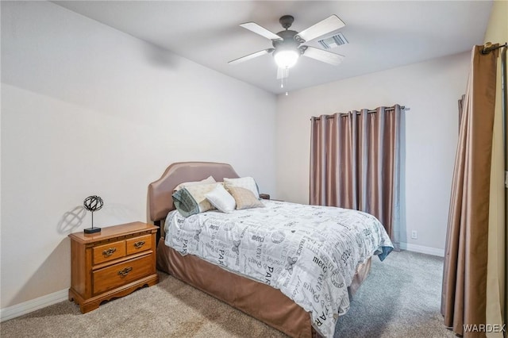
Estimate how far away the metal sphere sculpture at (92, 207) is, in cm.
239.8
